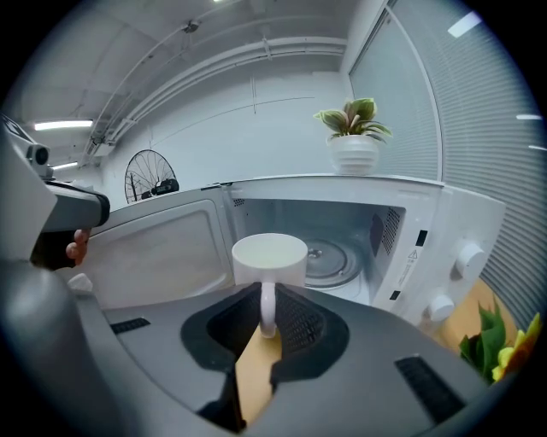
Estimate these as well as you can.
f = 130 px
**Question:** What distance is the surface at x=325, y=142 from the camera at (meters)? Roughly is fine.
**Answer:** 1.52 meters.

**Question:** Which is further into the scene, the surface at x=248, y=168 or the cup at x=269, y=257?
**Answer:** The surface at x=248, y=168.

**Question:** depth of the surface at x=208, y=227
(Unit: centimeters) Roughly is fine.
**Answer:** Close to 23 centimeters.

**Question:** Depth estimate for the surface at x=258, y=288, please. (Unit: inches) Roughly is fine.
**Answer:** The camera is 4 inches from the surface at x=258, y=288.

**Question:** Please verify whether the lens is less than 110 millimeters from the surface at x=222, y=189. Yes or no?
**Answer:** No

